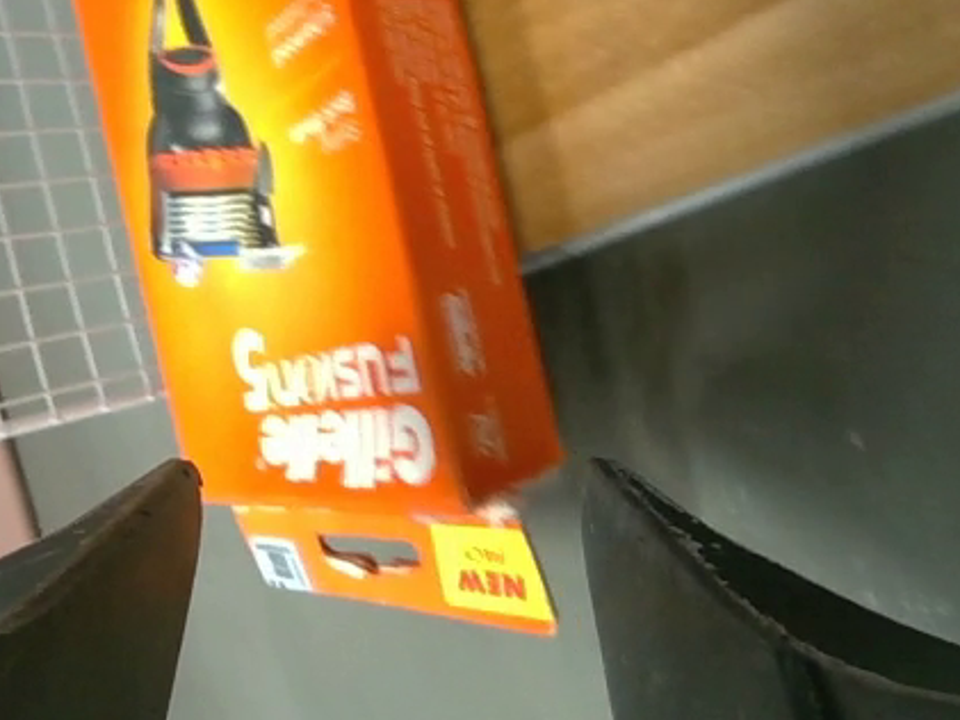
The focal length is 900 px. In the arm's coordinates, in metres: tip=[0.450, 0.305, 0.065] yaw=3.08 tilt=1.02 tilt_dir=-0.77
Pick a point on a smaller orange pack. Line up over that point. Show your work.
Smaller orange pack: at (466, 568)
Going straight down, the gripper lands at: (409, 464)
Error right in the image ≈ 0.003 m
Error up in the image ≈ -0.023 m
Image right, in the arm's axes = (cos(yaw), sin(yaw)) = (cos(3.08), sin(3.08)) = (-0.998, 0.062)
Image up, in the arm's axes = (-sin(yaw), cos(yaw)) = (-0.062, -0.998)
Move = error right × image right + error up × image up = 0.003 × (-0.998, 0.062) + (-0.023) × (-0.062, -0.998) = (-0.002, 0.023) m
Goal = tip + move = (0.450, 0.305) + (-0.002, 0.023) = (0.448, 0.328) m
Distance to move = √((-0.002)² + 0.023²) = 0.023 m
Lined up before moving (within 0.02 m)? 0.023 ≥ 0.02, so no
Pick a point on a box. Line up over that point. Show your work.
Box: at (279, 51)
Going straight down, the gripper lands at: (409, 464)
Error right in the image ≈ -0.033 m
Error up in the image ≈ 0.067 m
Image right, in the arm's axes = (cos(yaw), sin(yaw)) = (cos(3.08), sin(3.08)) = (-0.998, 0.062)
Image up, in the arm's axes = (-sin(yaw), cos(yaw)) = (-0.062, -0.998)
Move = error right × image right + error up × image up = -0.033 × (-0.998, 0.062) + 0.067 × (-0.062, -0.998) = (0.029, -0.069) m
Goal = tip + move = (0.450, 0.305) + (0.029, -0.069) = (0.479, 0.236) m
Distance to move = √(0.029² + (-0.069)²) = 0.075 m
Lined up before moving (within 0.02 m)? 0.075 ≥ 0.02, so no
